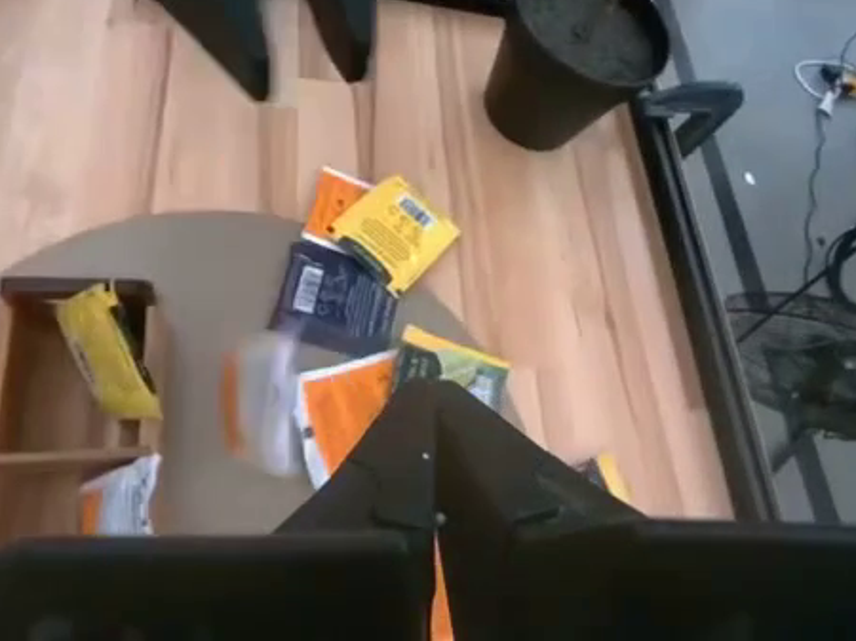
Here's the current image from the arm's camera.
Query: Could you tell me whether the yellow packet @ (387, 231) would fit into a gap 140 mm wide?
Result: Yes
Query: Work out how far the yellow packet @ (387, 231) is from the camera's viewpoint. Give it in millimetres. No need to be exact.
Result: 415 mm
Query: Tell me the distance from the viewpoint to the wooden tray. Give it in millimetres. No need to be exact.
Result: 277 mm
